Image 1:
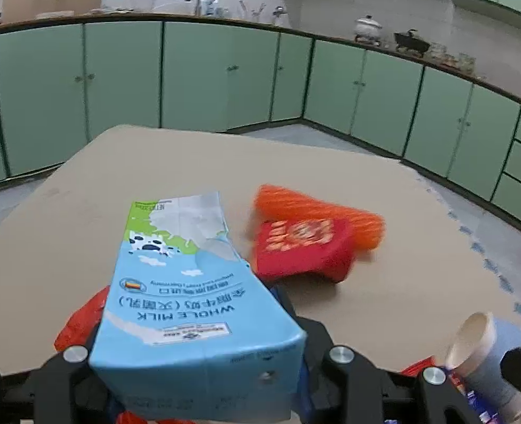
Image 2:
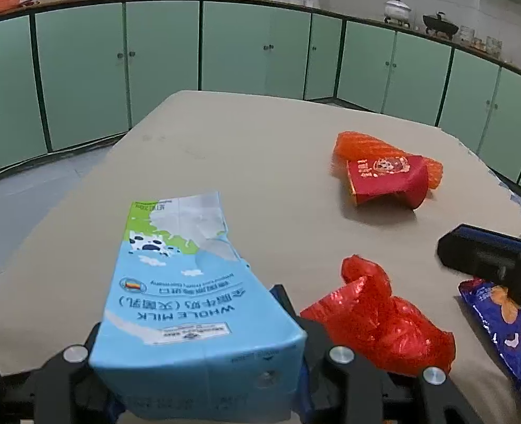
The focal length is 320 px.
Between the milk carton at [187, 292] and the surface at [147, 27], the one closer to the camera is the milk carton at [187, 292].
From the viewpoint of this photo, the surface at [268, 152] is 1.3 feet away.
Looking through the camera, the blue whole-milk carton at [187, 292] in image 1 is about 0.3 feet away.
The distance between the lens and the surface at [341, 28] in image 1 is 8.7 feet.
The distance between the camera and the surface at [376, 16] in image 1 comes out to 7.8 feet.
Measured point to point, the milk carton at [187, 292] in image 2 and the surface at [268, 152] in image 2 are 1.0 feet apart.
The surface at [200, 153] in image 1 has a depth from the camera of 1.5 feet.
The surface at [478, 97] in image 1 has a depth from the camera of 5.4 feet.
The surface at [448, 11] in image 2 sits 6.5 feet from the camera.
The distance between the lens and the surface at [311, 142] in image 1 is 7.5 feet.
